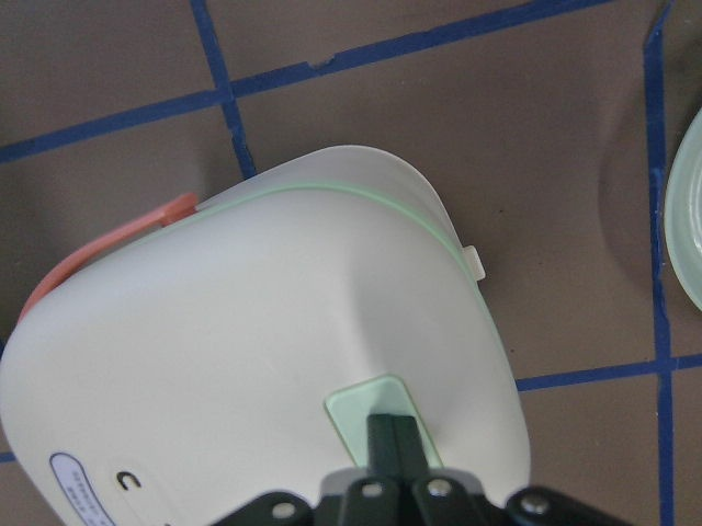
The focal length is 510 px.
1. Could you check if the spot at [421, 324] is closer to the camera than 7 centimetres?
A: Yes
B: No
B
2. Depth reading at the spot at [120, 338]?
A: 16.8 centimetres
B: 8.8 centimetres
A
3. nearer the camera? the spot at [539, 331] or the spot at [282, 236]
A: the spot at [282, 236]
B: the spot at [539, 331]
A
4. Estimate, in the real 3D scene, the distance from the spot at [120, 338] to the spot at [463, 114].
A: 22.2 centimetres
B: 12.8 centimetres
A
5. What's the range from the camera to the spot at [246, 45]?
A: 44.0 centimetres
B: 29.7 centimetres
B
6. The spot at [511, 263] is how far from the camera?
A: 293.6 centimetres
B: 141.4 centimetres
C: 68.1 centimetres
D: 32.8 centimetres
D
